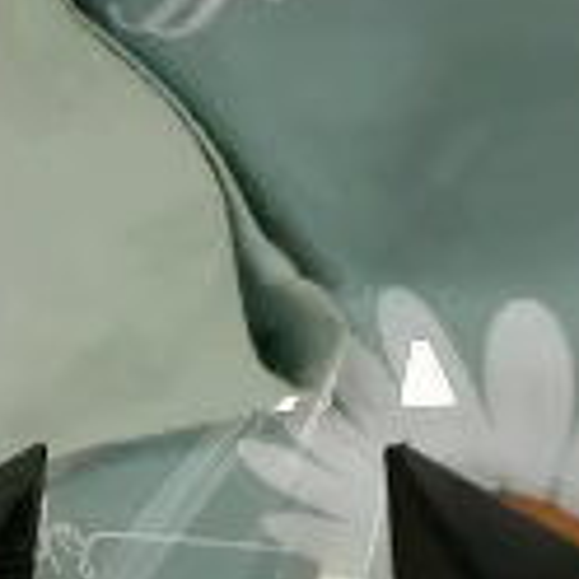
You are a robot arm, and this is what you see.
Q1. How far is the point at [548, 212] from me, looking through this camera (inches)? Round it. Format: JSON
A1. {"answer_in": 7}

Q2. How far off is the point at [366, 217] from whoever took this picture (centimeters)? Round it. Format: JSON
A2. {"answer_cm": 19}

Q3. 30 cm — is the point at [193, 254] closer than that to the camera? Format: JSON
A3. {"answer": true}

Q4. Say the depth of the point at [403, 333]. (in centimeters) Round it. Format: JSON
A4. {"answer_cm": 20}

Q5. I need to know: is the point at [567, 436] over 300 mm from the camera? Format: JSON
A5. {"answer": false}

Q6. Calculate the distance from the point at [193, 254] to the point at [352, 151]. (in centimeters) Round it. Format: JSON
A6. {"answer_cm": 4}

